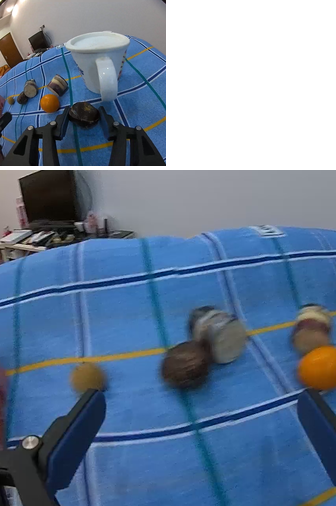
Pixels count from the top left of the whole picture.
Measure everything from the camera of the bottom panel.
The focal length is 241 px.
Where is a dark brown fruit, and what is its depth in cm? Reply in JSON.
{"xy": [185, 369], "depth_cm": 16.6}
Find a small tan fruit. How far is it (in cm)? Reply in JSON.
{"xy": [86, 377], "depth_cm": 16.3}
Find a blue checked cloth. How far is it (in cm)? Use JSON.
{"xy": [208, 467], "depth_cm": 13.0}
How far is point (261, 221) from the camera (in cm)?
106.4
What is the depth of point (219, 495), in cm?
11.5
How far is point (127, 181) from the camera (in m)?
1.184
